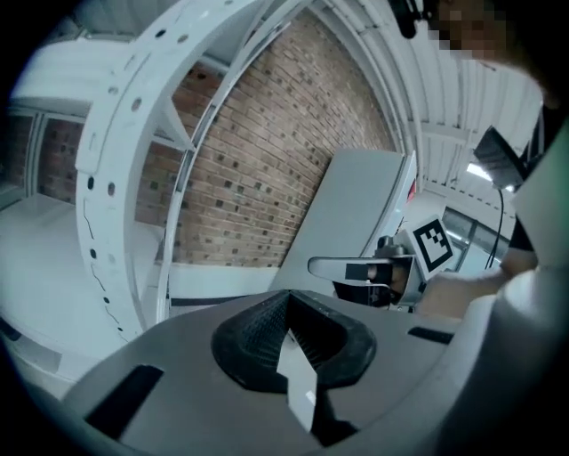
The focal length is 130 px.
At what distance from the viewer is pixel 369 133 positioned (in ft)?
3.935

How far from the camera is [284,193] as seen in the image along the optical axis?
94.8cm

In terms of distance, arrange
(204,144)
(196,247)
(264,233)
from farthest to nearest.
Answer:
(264,233), (196,247), (204,144)

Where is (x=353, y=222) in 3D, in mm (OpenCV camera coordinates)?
(387, -28, 753)

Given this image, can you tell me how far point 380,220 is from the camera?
2.095 feet

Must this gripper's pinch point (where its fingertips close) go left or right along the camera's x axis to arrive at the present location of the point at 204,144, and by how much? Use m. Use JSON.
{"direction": "left", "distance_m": 0.428}

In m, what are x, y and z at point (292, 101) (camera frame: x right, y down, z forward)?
(0.029, -0.803, 0.677)

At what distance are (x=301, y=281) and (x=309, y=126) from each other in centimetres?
113.6

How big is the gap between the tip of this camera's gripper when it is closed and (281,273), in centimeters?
108.2

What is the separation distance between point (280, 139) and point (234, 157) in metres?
0.313

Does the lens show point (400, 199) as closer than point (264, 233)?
Yes

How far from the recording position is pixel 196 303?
80.9cm

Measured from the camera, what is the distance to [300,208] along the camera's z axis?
109.6 centimetres

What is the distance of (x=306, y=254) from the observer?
3.192 ft

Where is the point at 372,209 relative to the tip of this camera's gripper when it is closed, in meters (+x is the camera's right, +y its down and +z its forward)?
(0.466, -0.150, 0.568)

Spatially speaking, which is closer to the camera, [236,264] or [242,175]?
[242,175]

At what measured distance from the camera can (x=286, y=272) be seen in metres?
1.084

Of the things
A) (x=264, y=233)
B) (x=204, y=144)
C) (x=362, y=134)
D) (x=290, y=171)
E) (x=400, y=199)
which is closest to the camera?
(x=204, y=144)

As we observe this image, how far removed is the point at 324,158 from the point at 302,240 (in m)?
0.688

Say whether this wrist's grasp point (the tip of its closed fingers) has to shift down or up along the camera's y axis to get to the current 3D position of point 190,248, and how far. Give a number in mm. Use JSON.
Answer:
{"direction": "down", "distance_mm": 83}

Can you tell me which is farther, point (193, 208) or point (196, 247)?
point (196, 247)

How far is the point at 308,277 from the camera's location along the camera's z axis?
0.915 m

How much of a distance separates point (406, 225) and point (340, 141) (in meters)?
3.140

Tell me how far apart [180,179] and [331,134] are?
3.573ft

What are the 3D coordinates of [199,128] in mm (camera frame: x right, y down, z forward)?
(-375, -416, 431)

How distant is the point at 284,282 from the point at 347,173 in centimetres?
97.0

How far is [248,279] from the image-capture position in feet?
3.483
